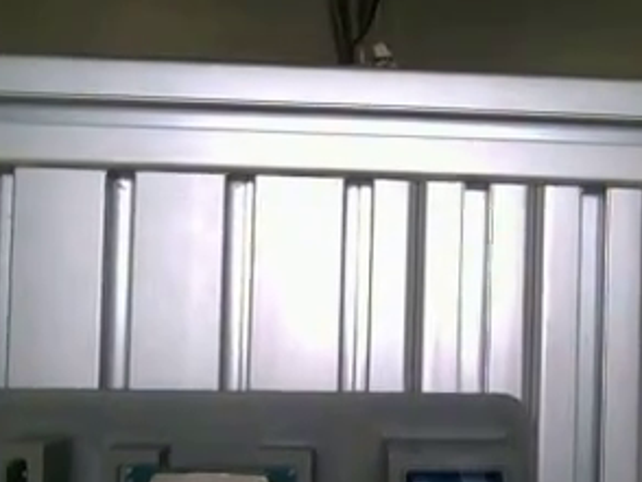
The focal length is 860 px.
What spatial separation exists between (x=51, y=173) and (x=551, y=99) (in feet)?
0.55

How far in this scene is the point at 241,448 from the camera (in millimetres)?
272

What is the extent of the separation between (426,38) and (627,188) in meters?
0.89

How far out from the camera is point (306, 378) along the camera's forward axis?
0.28 m

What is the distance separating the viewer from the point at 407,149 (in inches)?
11.49

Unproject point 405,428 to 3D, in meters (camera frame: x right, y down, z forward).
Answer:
(0.027, 0.060, 0.271)

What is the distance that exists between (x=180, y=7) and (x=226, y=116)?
3.035 ft

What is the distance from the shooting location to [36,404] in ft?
0.92

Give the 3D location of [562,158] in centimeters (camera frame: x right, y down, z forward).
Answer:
(8.2, -2.8, 28.8)

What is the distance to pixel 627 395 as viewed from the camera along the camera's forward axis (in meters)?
0.28

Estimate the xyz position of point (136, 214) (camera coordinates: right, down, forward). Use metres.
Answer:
(-0.060, -0.008, 0.294)

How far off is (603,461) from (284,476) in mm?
106

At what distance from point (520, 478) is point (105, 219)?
16.1 centimetres

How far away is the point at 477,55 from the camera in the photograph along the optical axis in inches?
44.72

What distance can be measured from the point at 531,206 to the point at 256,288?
9.6 centimetres

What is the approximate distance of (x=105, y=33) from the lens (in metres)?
1.17

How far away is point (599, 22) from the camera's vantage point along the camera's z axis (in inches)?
44.75

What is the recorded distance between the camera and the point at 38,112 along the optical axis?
30.0 cm
